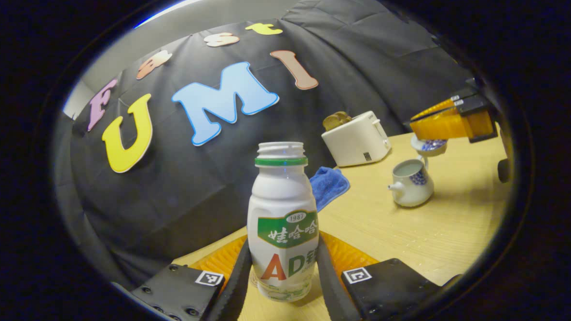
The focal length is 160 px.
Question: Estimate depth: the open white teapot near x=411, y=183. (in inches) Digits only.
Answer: 6.6

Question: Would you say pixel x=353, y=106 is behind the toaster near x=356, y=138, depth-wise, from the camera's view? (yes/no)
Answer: Yes.

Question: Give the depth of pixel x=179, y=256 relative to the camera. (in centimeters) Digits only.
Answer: 44.3

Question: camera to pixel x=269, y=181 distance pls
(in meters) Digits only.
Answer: 0.096

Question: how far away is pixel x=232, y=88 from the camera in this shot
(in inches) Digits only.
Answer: 21.5

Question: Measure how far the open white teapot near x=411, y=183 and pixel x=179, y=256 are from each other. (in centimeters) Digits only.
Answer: 85.3

